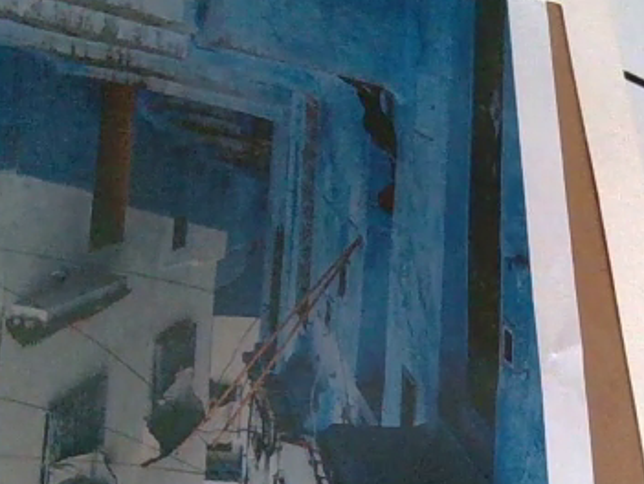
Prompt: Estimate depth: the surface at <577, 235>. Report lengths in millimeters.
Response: 232 mm

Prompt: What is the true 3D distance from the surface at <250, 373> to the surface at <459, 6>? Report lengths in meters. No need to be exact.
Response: 0.15 m

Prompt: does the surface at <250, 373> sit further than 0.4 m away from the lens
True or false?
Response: false

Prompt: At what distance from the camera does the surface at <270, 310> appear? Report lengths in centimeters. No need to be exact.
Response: 19 cm

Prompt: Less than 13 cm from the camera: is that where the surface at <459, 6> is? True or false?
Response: false

